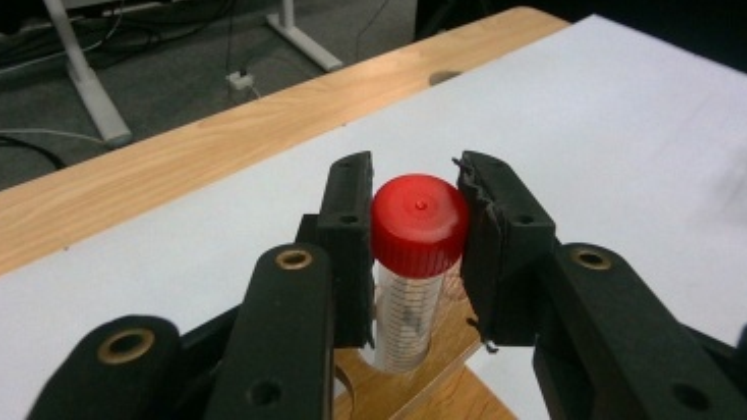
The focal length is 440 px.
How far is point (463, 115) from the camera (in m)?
0.373
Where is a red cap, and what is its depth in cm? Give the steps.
Pixel: (418, 204)
Edges: (419, 176), (419, 278)
Span in pixels = 278 - 176 = 102 px
Real span ≈ 2.0 cm
Depth = focal length × real span / span in pixels = 440 × 2.0 / 102 = 8.6 cm
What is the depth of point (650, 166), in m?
0.340
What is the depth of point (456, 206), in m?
0.088
